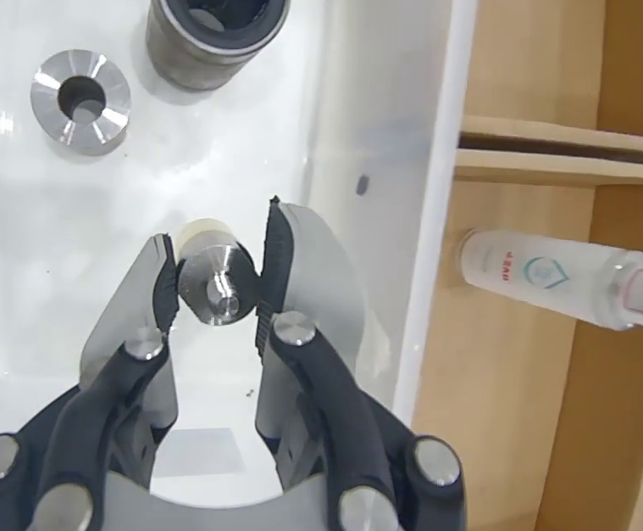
Work out how far the dark sleeve at (216, 13) is from the camera's viewpoint.
[A] 334 millimetres
[B] 178 millimetres
[C] 95 millimetres
B
What is the distance between the camera and point (195, 481)?
[A] 79 millimetres
[B] 113 millimetres
[C] 164 millimetres
C
What's the camera depth reading for point (394, 125)?
[A] 23 millimetres
[B] 177 millimetres
[C] 46 millimetres
[D] 90 millimetres
B
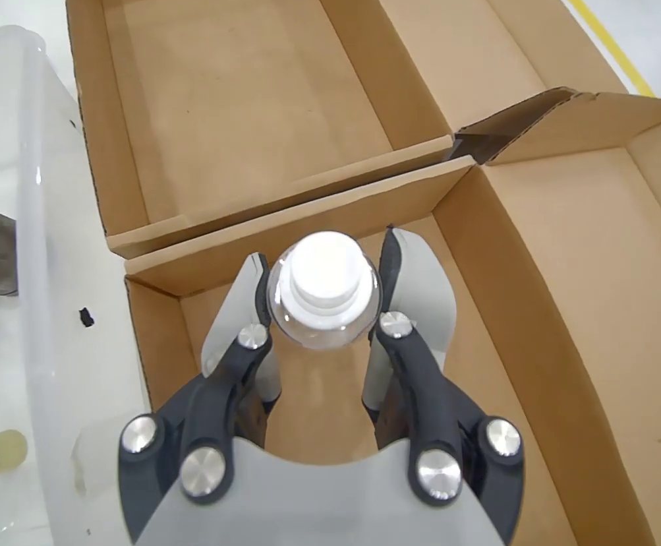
Work out how far the white stepped core at (325, 290) is from the camera's viewpoint.
[A] 177 millimetres
[B] 97 millimetres
B
What is the distance between the camera and point (159, 299)?
[A] 191 millimetres
[B] 100 millimetres
A
What's the camera depth reading for point (493, 109)?
[A] 559 millimetres
[B] 219 millimetres
[C] 350 millimetres
B
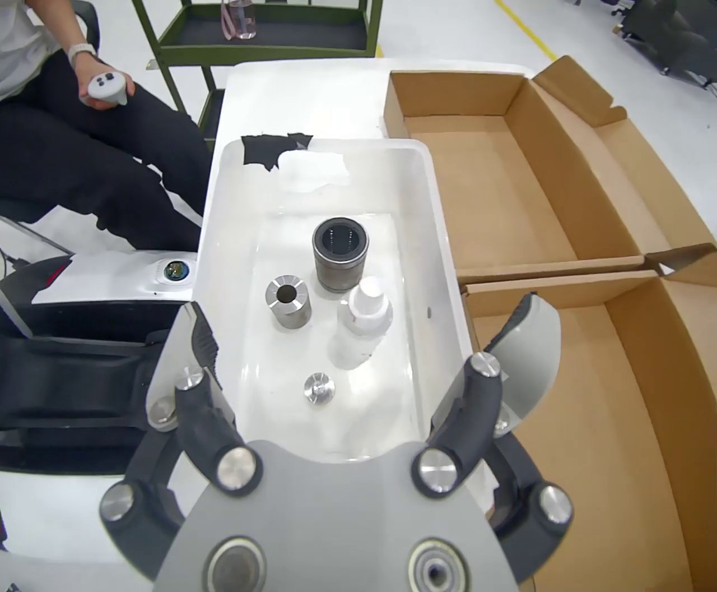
Work out how far point (352, 541) is from the camera's viewpoint.
[A] 91 millimetres
[B] 46 millimetres
B
What is the distance between the camera and the silver bushing at (287, 302)?
[A] 249 millimetres
[B] 173 millimetres
[C] 359 millimetres
[D] 120 millimetres
A
What's the camera depth reading for the green cart at (269, 33)?
[A] 1227 millimetres
[B] 866 millimetres
[C] 1740 millimetres
B
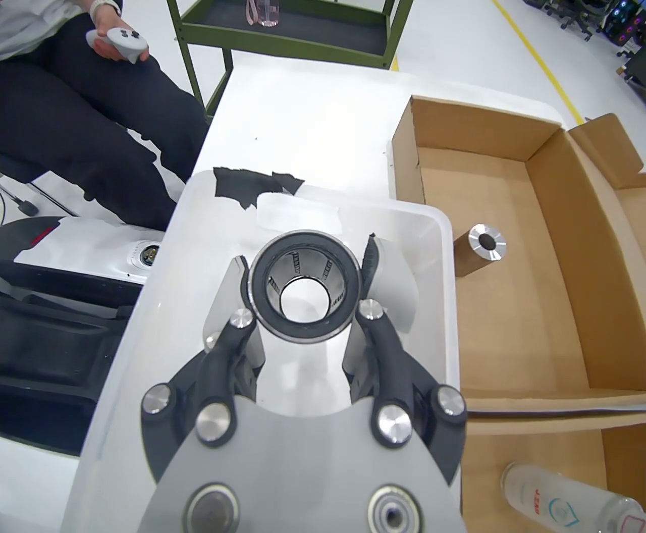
Work out how far the bearing sleeve at (305, 241) is from the camera's viewpoint.
[A] 113 millimetres
[B] 76 millimetres
A
What is the distance between the camera and the metal cylinder at (479, 246)?
[A] 119 millimetres
[B] 217 millimetres
B
What's the camera depth reading for point (137, 338)?
[A] 143 millimetres
[B] 102 millimetres
A
